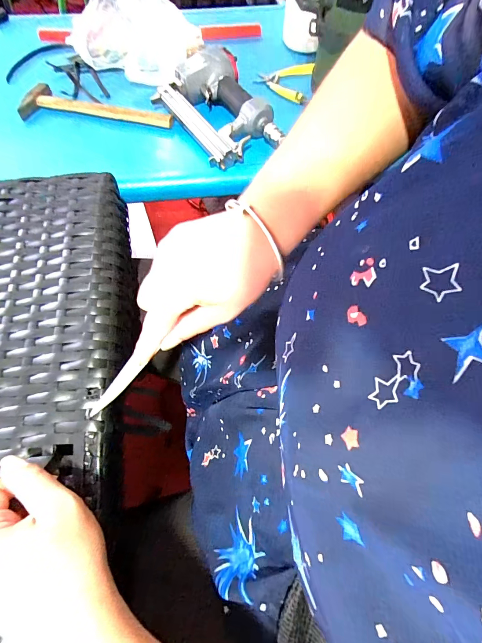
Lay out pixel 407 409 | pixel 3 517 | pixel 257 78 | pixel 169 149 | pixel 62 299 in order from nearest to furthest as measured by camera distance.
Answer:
pixel 407 409 → pixel 3 517 → pixel 62 299 → pixel 169 149 → pixel 257 78

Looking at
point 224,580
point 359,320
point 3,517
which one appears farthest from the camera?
point 224,580

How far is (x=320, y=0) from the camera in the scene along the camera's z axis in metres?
0.536

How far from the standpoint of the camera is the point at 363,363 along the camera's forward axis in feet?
0.482

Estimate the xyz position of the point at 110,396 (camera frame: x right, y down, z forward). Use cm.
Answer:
(-11.2, 6.4, 26.7)

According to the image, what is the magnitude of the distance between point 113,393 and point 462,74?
13.09 inches

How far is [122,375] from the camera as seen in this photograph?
26.4cm

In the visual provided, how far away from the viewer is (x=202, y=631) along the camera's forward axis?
25.6cm

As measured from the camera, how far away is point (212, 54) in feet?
1.860

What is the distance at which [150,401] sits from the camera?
32.7cm

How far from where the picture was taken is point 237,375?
288 mm

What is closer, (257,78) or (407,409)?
(407,409)

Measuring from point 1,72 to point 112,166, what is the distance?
283mm

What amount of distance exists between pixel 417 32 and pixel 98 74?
0.652 meters

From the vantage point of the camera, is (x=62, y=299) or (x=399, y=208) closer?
(x=399, y=208)

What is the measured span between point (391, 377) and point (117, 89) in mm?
750

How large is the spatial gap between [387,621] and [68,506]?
0.186 m

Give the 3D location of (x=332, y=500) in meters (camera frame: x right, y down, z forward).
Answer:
(0.039, 0.076, 0.133)

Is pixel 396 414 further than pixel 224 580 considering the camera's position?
No

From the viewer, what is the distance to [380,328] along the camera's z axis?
0.473ft

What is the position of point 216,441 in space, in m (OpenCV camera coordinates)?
(-0.025, 0.118, 0.309)

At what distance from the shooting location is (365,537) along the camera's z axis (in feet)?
0.397
